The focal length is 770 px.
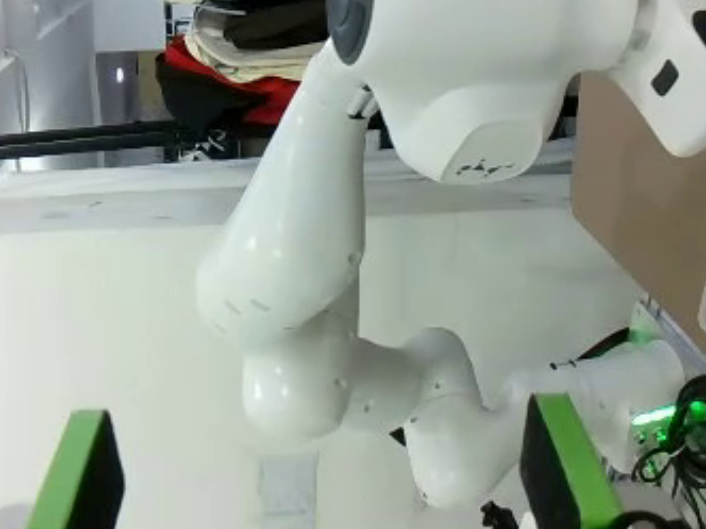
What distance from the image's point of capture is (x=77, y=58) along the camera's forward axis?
4.96 metres

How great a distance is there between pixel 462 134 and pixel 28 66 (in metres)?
4.09

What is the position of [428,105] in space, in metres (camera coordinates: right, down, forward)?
(0.037, -0.076, 0.363)

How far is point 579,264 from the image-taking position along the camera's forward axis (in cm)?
217.9

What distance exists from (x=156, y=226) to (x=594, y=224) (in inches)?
48.93

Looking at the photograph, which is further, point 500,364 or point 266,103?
point 500,364

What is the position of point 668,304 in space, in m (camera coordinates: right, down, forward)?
(0.352, 0.050, 0.815)

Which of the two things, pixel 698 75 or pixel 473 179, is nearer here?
pixel 698 75

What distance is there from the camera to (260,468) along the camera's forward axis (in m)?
2.28

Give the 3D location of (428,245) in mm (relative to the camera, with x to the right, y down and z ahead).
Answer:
(204, -50, 2079)

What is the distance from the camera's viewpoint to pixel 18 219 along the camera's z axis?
190.2cm

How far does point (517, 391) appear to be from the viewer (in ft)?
3.24

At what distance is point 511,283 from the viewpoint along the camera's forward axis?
2.17 m

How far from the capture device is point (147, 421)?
2135mm

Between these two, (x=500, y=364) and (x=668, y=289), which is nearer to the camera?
(x=668, y=289)

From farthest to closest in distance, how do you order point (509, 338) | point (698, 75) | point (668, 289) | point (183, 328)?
point (509, 338)
point (183, 328)
point (668, 289)
point (698, 75)

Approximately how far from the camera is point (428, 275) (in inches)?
83.32

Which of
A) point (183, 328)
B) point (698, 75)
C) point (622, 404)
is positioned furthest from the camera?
point (183, 328)

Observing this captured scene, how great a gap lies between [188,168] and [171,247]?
1.783 feet

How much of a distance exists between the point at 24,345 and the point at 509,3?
1940mm

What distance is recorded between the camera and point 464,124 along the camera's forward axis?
1.197 ft

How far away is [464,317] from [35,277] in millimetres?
1186

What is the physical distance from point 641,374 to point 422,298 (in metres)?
1.17
